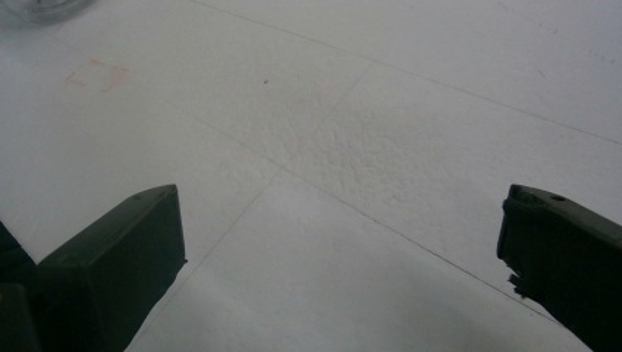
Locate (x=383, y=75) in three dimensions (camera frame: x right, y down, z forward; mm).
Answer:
(44, -61, 193)

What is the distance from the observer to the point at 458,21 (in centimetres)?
21.1

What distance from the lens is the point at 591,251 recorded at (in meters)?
0.063

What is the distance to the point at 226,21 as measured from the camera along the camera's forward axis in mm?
247

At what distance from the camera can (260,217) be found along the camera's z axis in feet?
0.511

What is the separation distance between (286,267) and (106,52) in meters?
0.227

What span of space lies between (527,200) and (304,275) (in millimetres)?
91

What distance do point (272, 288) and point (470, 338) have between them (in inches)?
3.15

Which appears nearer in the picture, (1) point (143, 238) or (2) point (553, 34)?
(1) point (143, 238)

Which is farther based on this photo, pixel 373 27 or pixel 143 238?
pixel 373 27

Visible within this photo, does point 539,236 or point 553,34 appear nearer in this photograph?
point 539,236

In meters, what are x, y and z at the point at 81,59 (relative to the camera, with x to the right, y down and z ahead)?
(-0.178, -0.090, 0.246)

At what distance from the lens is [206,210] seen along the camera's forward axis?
162mm

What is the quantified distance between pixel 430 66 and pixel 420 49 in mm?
17

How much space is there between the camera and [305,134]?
0.178 m

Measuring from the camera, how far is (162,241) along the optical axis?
80 mm

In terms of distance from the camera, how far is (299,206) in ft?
0.512

